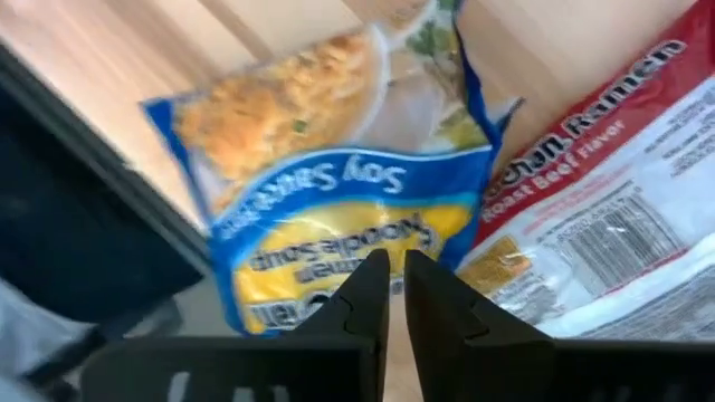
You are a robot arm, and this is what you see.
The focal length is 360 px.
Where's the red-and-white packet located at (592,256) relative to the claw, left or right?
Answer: That's right.
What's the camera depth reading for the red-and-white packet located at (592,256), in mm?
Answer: I'd estimate 124mm.
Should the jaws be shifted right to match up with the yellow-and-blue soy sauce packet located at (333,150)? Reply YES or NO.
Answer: NO
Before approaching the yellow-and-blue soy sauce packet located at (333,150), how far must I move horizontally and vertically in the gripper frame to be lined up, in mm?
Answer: You'd move 21mm to the left and 29mm up.
